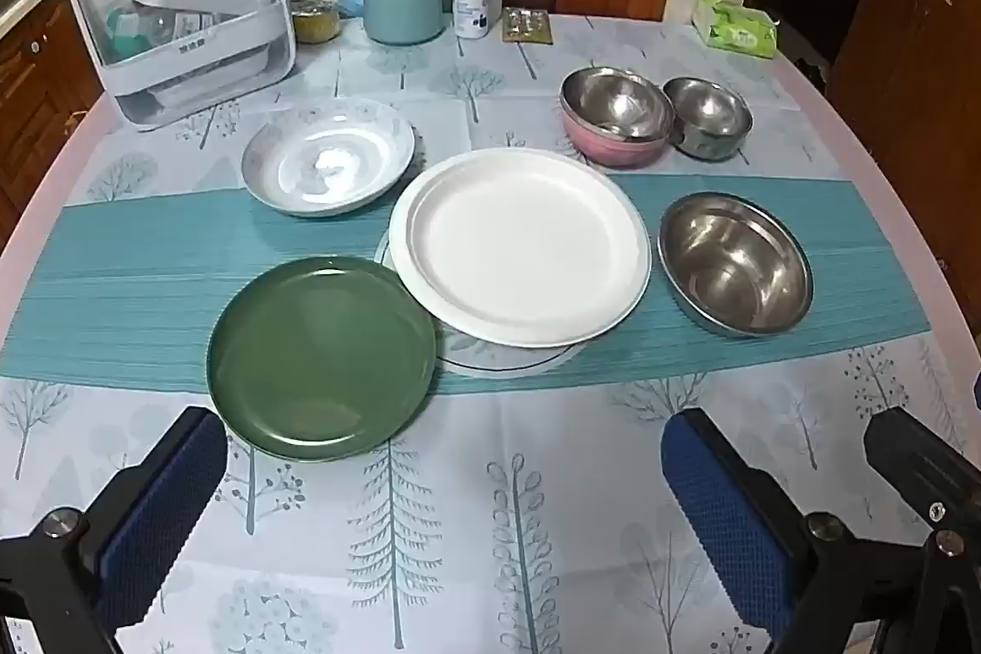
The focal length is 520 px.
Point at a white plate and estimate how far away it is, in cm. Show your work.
Location: (520, 246)
Opposite edges: (396, 205), (646, 289)
Size in the image = sqrt((646 - 396)^2 + (289 - 205)^2) = 264 px
Actual size: about 22.5 cm
Depth = focal length * actual size / size in the image = 520 * 22.5 / 264 = 44.3 cm
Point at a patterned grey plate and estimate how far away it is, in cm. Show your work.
Location: (328, 156)
Opposite edges: (242, 176), (416, 141)
Size in the image = sqrt((416 - 242)^2 + (176 - 141)^2) = 177 px
Actual size: about 17.9 cm
Depth = focal length * actual size / size in the image = 520 * 17.9 / 177 = 52.6 cm
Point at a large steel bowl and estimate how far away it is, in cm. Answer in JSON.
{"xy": [735, 263], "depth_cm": 42.8}
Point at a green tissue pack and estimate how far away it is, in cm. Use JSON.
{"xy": [736, 26], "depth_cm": 67.7}
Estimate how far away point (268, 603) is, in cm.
27.5
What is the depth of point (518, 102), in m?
0.589
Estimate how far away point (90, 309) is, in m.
0.417
